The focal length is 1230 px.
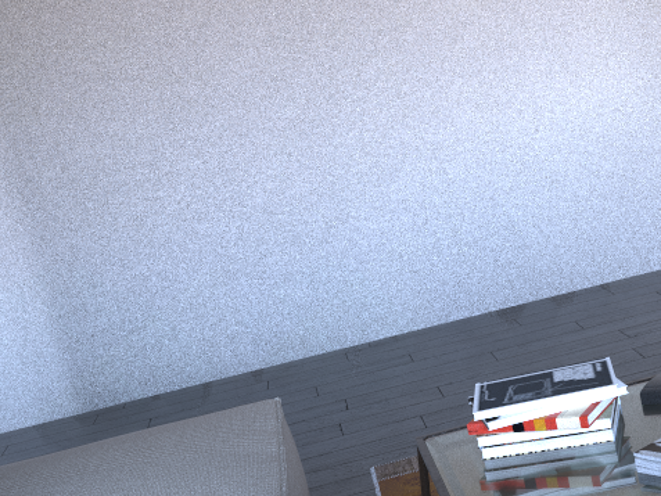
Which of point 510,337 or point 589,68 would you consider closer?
point 510,337

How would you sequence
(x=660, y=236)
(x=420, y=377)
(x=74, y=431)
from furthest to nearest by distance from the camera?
(x=660, y=236)
(x=74, y=431)
(x=420, y=377)

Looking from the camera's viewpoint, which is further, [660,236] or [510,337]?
[660,236]

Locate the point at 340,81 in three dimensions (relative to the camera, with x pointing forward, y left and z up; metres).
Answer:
(5.20, -0.05, 0.69)

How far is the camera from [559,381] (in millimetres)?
2254

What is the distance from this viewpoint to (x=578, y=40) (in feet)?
17.1

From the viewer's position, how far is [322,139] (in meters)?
5.22

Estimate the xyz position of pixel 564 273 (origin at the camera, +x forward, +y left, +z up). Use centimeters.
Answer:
(535, -103, -11)

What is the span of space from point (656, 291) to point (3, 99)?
2753mm

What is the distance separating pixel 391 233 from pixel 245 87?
2.80 feet

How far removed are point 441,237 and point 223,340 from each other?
1.03m

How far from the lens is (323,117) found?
17.1 ft

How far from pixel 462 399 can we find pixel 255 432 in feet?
4.26

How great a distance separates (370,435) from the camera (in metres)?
3.96

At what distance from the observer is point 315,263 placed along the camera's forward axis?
5.28 meters

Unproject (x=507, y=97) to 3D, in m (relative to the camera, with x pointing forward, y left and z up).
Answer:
(5.24, -0.76, 0.64)

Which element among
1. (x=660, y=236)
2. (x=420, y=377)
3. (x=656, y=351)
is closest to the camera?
(x=656, y=351)

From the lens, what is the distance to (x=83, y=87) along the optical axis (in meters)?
5.15

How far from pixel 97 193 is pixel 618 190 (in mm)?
2212

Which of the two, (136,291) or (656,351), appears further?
(136,291)

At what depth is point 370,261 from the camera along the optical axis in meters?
5.30

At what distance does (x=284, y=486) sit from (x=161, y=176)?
2822 millimetres

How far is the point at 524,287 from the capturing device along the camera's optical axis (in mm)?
5348
